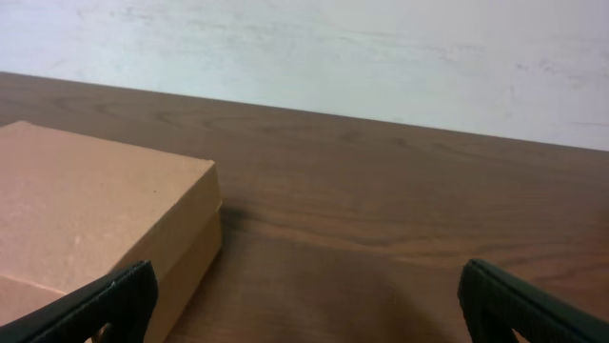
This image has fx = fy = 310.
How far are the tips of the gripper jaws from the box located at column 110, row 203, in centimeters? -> Roughly 15.7 centimeters.
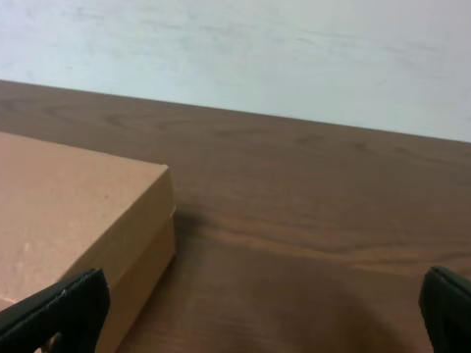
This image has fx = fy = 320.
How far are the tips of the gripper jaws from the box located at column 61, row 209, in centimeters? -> Roughly 15.7 centimeters.
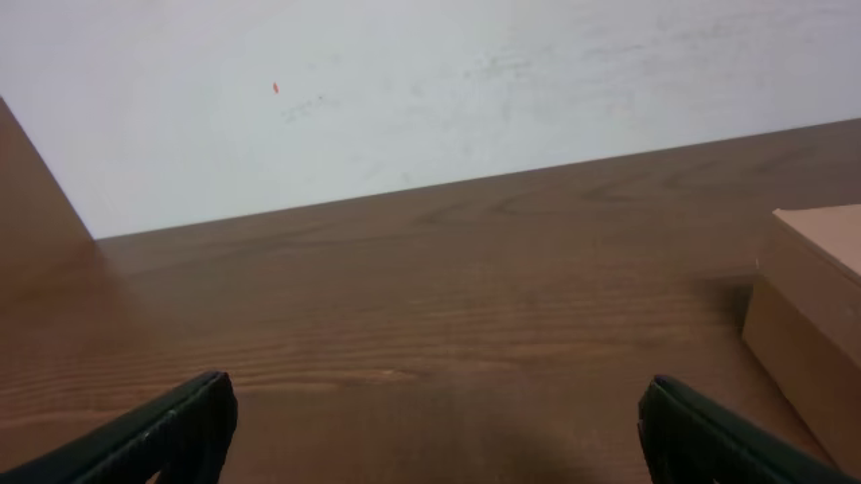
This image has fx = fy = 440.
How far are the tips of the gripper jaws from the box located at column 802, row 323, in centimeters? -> Roughly 24.6 centimeters.
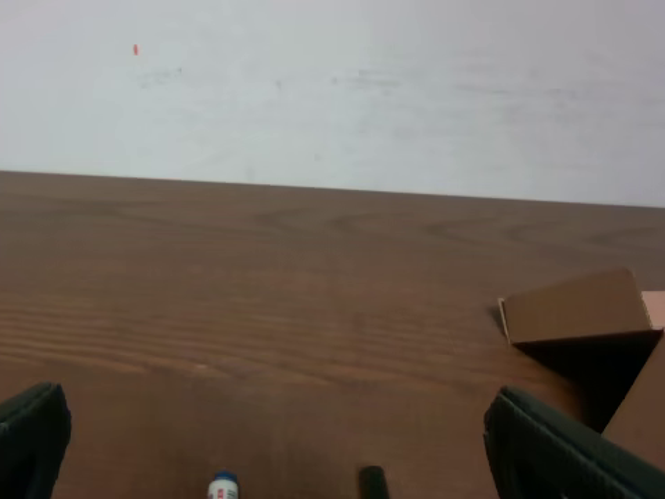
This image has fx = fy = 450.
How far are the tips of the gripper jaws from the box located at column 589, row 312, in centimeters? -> Roughly 27.3 centimeters.
